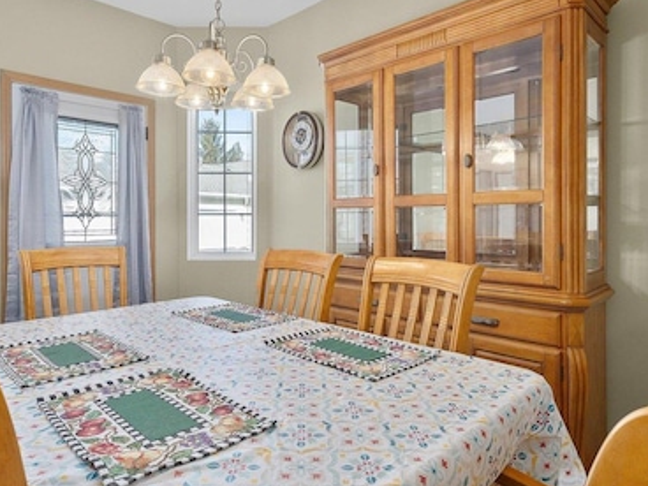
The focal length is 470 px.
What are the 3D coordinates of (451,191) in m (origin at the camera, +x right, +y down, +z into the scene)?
(0.56, -0.23, 2.10)

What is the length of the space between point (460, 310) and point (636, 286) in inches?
40.8

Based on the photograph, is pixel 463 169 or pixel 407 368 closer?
pixel 407 368

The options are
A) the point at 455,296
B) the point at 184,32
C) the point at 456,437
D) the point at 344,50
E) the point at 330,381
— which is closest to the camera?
the point at 456,437

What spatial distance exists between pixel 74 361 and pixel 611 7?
239 cm

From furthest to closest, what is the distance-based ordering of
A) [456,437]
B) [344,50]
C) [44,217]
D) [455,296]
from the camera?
[44,217] > [344,50] > [455,296] > [456,437]

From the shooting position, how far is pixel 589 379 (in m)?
1.83

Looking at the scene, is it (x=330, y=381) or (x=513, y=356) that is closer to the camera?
(x=330, y=381)

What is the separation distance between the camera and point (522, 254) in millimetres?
1944

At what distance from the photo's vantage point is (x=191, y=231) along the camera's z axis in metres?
3.64

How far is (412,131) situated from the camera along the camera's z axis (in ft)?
7.54

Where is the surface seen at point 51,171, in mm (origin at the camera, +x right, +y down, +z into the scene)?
(-1810, -476, 3024)

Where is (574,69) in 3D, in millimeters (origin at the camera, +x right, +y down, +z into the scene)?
(918, -641, 1757)

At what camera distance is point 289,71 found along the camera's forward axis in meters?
3.46

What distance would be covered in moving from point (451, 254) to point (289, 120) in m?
1.81

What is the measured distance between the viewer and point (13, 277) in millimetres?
2868

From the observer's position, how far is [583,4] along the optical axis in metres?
1.74

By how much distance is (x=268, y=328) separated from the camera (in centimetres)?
154

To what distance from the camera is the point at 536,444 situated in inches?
44.2

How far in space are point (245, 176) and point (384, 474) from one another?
3.17 m

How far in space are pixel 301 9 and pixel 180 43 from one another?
0.99m

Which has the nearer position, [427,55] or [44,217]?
[427,55]

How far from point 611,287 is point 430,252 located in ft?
2.46
